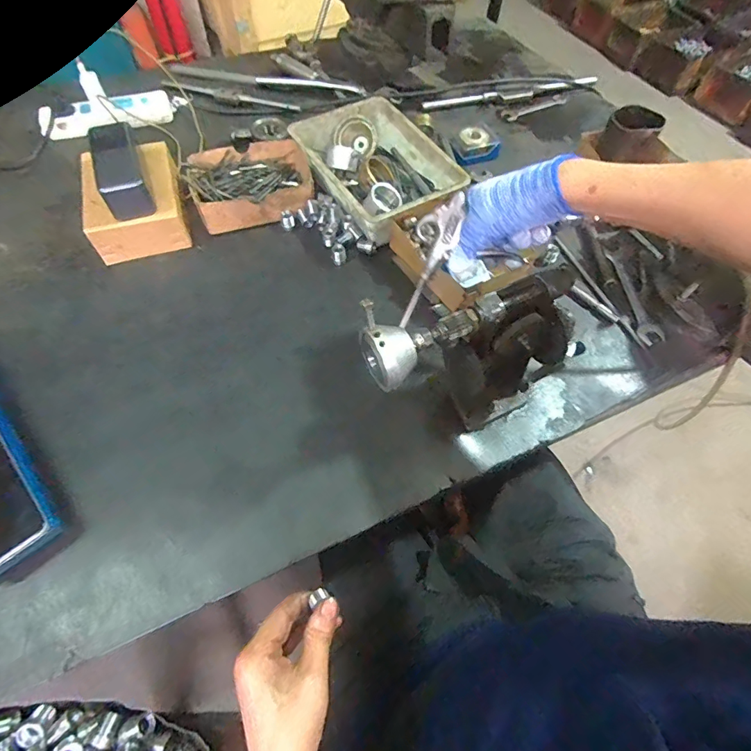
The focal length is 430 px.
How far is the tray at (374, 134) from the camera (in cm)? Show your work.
Edges: (288, 127), (389, 239)
Actual span ≈ 22.8 cm
Span in pixels = sqrt((389 - 288)^2 + (239 - 127)^2) = 151 px
Distance from the camera = focal length * actual span / span in pixels = 430 * 22.8 / 151 = 64.9 cm
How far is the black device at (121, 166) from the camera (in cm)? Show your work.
Edges: (102, 126), (133, 219)
Actual span ≈ 12.9 cm
Span in pixels = sqrt((133 - 102)^2 + (219 - 126)^2) = 98 px
Distance from the camera = focal length * actual span / span in pixels = 430 * 12.9 / 98 = 56.6 cm
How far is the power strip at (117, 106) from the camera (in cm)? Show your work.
Edges: (39, 126), (172, 105)
Actual span ≈ 22.8 cm
Span in pixels = sqrt((172 - 39)^2 + (126 - 105)^2) = 135 px
Distance from the camera = focal length * actual span / span in pixels = 430 * 22.8 / 135 = 72.6 cm
